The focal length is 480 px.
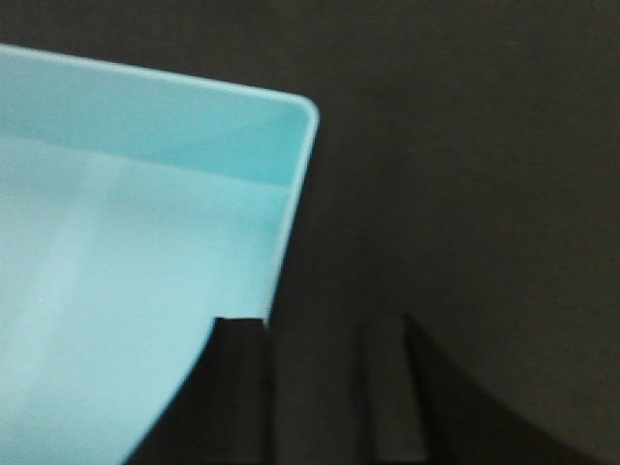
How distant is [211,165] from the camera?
34.4 centimetres

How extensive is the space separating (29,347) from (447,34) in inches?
15.16

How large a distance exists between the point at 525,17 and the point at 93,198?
14.46 inches

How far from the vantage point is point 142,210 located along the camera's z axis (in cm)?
34.7

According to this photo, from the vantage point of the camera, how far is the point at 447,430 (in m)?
0.07

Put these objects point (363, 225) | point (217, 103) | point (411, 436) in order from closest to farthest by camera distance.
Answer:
point (411, 436)
point (217, 103)
point (363, 225)

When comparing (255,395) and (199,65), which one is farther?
(199,65)

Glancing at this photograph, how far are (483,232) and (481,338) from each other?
0.238 feet

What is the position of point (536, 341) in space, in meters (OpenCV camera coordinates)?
(0.144, 0.078, 0.310)

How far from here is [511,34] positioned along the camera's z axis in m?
0.39

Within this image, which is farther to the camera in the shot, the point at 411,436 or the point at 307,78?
the point at 307,78

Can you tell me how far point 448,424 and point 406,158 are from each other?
0.975 feet

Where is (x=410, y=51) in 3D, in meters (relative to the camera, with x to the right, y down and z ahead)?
(0.080, -0.135, 0.388)

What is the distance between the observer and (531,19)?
0.39m

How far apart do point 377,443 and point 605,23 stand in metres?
0.43

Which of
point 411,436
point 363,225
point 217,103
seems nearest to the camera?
point 411,436

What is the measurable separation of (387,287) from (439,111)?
142 mm

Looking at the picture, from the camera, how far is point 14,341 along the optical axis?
1.057 ft

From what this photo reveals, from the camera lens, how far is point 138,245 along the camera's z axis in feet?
1.11

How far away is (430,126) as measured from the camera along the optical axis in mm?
363

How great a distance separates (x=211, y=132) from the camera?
1.005ft

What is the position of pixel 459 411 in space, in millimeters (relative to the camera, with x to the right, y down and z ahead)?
(23, 30, 76)

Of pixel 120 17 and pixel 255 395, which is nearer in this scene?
pixel 255 395
